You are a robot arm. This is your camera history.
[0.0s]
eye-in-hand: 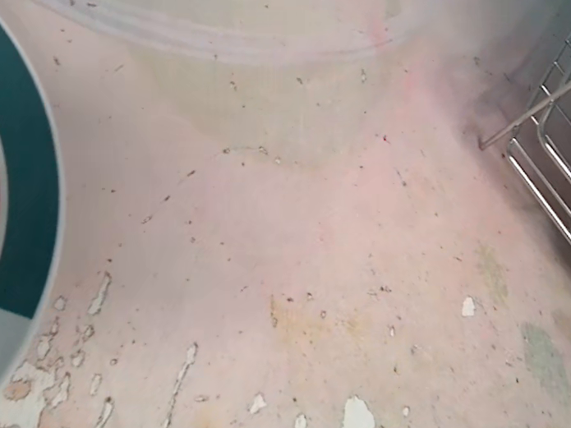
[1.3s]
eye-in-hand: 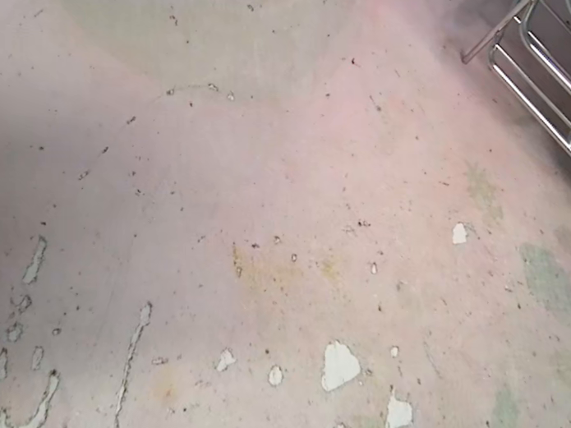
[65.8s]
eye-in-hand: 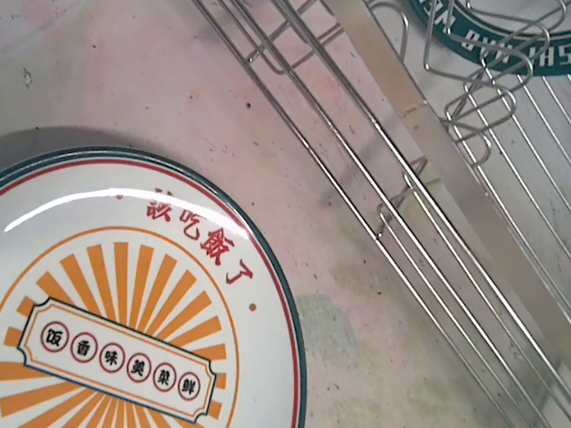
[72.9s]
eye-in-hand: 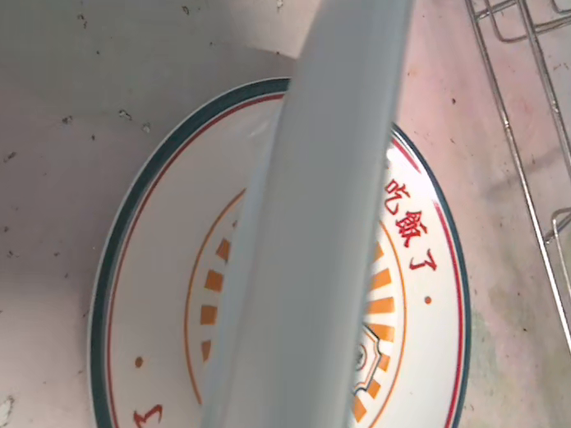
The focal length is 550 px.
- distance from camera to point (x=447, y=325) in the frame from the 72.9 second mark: 26.8 cm
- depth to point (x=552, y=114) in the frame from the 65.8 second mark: 48.5 cm
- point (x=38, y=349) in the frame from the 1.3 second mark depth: 18.8 cm
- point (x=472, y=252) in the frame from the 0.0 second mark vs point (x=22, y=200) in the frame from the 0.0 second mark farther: Point (x=472, y=252) in the frame from the 0.0 second mark
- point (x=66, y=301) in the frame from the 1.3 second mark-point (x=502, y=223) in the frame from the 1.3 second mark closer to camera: Point (x=66, y=301) in the frame from the 1.3 second mark
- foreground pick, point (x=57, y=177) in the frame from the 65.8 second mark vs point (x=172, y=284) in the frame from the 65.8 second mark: Point (x=57, y=177) in the frame from the 65.8 second mark
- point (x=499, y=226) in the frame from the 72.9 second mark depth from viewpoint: 32.3 cm
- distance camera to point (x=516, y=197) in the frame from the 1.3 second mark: 33.3 cm
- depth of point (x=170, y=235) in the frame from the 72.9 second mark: 19.5 cm
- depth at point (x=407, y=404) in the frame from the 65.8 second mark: 33.2 cm
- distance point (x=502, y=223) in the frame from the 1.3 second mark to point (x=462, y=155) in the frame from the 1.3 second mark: 4.1 cm
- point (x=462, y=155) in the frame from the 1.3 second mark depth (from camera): 31.8 cm
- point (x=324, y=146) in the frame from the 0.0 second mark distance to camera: 29.8 cm
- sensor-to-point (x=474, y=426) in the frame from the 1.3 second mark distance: 28.2 cm
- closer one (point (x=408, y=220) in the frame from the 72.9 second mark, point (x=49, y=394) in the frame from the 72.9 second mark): Point (x=49, y=394) in the frame from the 72.9 second mark
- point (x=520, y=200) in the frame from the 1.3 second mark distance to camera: 33.3 cm
